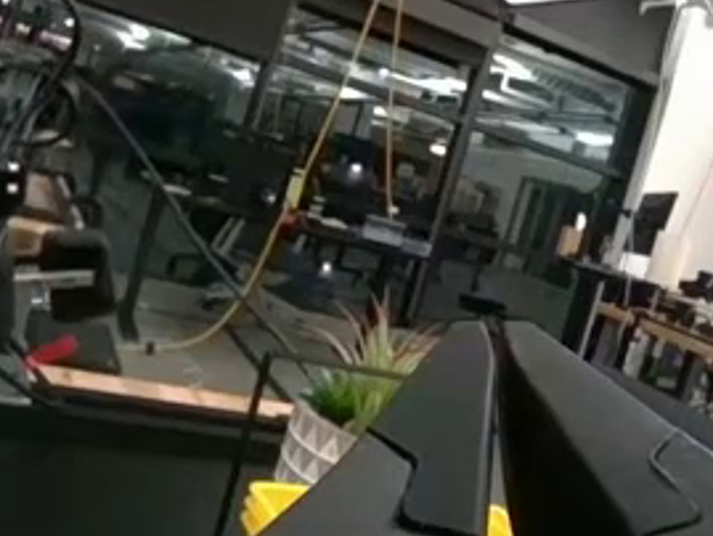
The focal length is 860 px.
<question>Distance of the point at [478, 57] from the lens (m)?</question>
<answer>5.115 metres.</answer>
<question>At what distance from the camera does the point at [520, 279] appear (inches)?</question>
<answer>200.3 inches.</answer>
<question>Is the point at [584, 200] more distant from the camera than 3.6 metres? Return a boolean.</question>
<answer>True</answer>
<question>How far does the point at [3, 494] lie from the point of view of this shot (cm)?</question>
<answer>60.7 centimetres.</answer>
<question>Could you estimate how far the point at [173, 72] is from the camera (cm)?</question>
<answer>479.2 centimetres.</answer>
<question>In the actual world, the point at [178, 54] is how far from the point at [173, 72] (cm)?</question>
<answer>10.8 centimetres.</answer>
